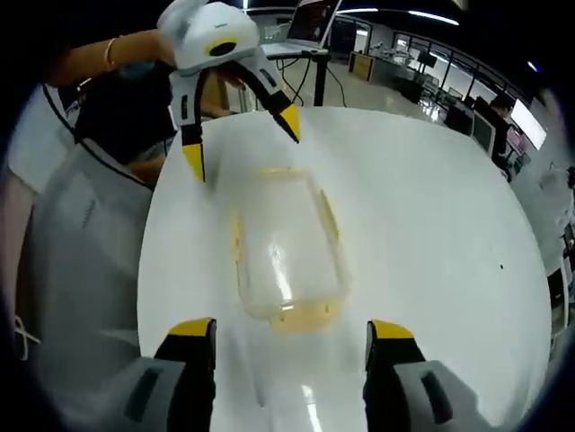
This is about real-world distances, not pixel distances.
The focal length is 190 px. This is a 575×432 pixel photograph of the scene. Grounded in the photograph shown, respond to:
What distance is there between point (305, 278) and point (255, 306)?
5.6 cm

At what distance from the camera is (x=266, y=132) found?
32.1 cm

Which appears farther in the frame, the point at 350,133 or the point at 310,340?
the point at 350,133

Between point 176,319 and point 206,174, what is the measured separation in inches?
8.14

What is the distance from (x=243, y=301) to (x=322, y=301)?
0.077m

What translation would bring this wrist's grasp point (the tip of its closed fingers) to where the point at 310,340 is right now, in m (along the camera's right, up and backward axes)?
(0.008, -0.047, -0.026)

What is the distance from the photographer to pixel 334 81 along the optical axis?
8.713ft

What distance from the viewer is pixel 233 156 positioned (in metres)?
0.282

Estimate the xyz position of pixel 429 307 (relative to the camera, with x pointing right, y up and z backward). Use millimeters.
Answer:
(165, -91, -164)

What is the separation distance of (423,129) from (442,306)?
525 mm

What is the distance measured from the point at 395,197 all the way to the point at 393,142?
0.176 meters

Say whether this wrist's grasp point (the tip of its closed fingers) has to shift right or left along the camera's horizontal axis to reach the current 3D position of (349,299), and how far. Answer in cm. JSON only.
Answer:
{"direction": "right", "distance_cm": 4.8}

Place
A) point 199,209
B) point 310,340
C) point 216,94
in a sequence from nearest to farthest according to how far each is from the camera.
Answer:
point 310,340
point 199,209
point 216,94

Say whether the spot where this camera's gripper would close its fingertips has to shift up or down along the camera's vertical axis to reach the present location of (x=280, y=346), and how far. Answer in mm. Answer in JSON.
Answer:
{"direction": "down", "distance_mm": 52}

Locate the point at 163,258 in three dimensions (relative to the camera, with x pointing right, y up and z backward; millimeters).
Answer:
(-151, -35, -190)

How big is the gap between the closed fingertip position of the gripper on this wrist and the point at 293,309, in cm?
4.6

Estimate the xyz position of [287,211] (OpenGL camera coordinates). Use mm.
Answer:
(-3, 23, -226)

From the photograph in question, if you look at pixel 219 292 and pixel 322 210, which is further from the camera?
pixel 322 210

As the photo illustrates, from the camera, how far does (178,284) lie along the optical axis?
0.575 ft

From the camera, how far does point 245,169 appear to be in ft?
0.867

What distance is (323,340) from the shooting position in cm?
15.3

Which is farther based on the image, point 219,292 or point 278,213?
point 278,213

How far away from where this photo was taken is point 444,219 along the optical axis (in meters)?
0.231

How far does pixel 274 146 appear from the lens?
29.6 cm

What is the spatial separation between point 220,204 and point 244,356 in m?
0.179

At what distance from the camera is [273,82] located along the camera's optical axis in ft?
0.522

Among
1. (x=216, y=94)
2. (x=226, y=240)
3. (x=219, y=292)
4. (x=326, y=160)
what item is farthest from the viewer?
(x=216, y=94)
